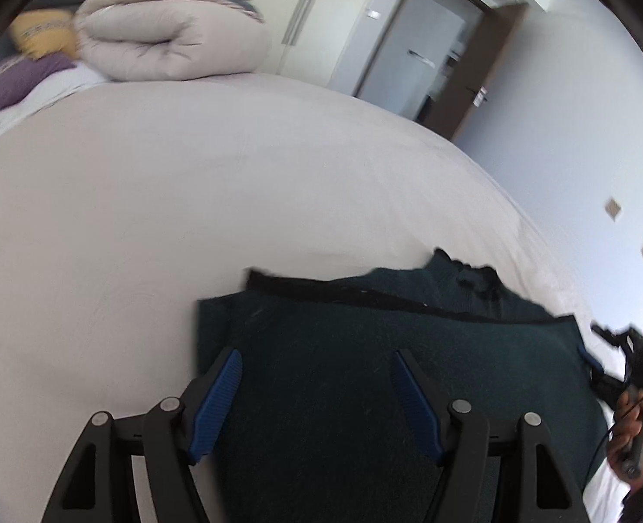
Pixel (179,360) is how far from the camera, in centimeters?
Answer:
It's roughly 11.3 centimeters from the lens.
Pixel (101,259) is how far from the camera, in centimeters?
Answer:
It's roughly 13.1 centimeters from the lens.
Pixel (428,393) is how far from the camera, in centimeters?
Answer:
It's roughly 7.5 centimeters from the lens.
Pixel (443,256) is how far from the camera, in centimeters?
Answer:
It's roughly 24.8 centimeters from the lens.
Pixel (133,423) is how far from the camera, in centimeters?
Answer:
It's roughly 5.7 centimeters from the lens.
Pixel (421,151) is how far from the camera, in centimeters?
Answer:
It's roughly 63.9 centimeters from the lens.
